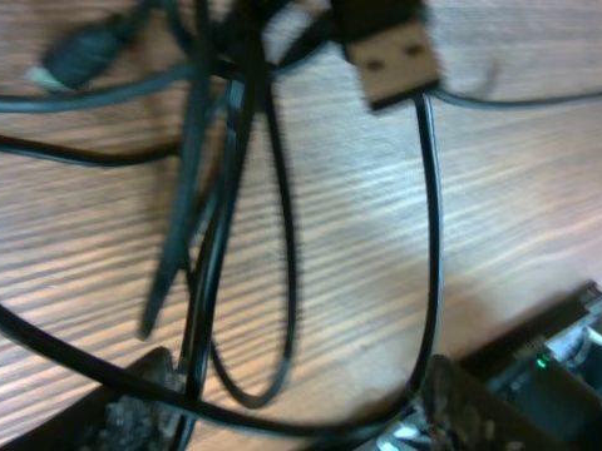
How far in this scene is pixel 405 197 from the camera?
7.62 inches

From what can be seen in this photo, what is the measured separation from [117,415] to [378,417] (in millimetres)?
295

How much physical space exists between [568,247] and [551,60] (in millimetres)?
204

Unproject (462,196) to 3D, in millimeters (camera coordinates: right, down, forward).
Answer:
(86, -16, 217)

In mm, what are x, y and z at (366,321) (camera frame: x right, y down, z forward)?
(39, 56, 238)

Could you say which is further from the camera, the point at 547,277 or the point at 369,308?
the point at 547,277

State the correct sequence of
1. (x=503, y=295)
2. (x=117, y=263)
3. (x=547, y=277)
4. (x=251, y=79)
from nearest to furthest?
1. (x=251, y=79)
2. (x=117, y=263)
3. (x=503, y=295)
4. (x=547, y=277)

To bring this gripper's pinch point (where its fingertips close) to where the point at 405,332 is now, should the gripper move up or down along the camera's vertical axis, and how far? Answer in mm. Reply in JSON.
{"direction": "down", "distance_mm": 38}

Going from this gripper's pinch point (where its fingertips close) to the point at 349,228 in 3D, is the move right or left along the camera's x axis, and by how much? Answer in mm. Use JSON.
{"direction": "right", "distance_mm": 22}

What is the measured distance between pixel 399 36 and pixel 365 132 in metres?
0.08

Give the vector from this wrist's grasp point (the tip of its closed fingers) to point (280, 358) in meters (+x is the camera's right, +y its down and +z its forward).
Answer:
(-0.011, 0.037, 0.120)

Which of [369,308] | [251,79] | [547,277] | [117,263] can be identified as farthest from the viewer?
[547,277]

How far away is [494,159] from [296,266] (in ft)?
0.40

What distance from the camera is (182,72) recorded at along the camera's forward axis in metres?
0.11

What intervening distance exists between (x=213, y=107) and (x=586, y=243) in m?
0.36

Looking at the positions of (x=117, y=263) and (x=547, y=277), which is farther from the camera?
(x=547, y=277)

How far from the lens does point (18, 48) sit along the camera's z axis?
9.4cm

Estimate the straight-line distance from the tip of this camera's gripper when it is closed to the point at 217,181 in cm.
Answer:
7.0

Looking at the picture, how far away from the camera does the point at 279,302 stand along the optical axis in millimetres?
189

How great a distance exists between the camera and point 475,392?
0.07 meters

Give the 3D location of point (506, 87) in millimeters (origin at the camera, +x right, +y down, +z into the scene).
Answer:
(95, -64, 187)

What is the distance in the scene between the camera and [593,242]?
362mm

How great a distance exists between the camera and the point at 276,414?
0.800ft

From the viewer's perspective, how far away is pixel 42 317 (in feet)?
0.44

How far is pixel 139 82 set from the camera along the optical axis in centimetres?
11.0

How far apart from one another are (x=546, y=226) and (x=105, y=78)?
0.30 meters

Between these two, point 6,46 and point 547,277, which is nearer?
point 6,46
